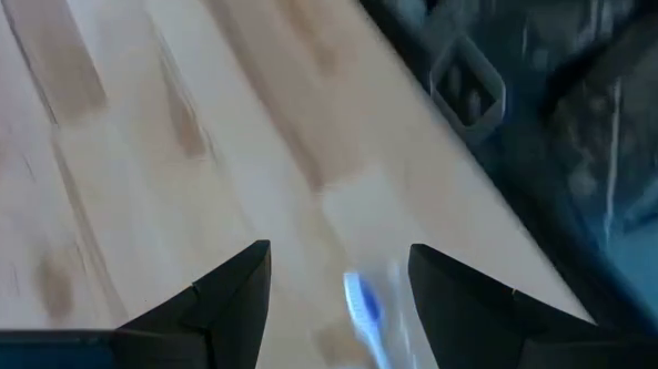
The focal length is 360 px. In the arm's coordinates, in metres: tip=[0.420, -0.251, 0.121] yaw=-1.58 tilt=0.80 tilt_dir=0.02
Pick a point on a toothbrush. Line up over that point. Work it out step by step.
Toothbrush: pixel (362, 299)
Going straight down, the gripper lands at: (334, 314)
Error right in the image ≈ 0.016 m
Error up in the image ≈ 0.007 m
Image right, in the arm's axes = (cos(yaw), sin(yaw)) = (cos(-1.58), sin(-1.58)) = (-0.009, -1.000)
Image up, in the arm's axes = (-sin(yaw), cos(yaw)) = (1.000, -0.009)
Move = error right * image right + error up * image up = 0.016 * (-0.009, -1.000) + 0.007 * (1.000, -0.009) = (0.007, -0.016) m
Goal = tip + move = (0.420, -0.251) + (0.007, -0.016) = (0.427, -0.267) m
Distance to move = sqrt(0.007^2 + (-0.016)^2) = 0.017 m
Lined up before the move (within 0.02 m)? 0.017 < 0.02, so yes
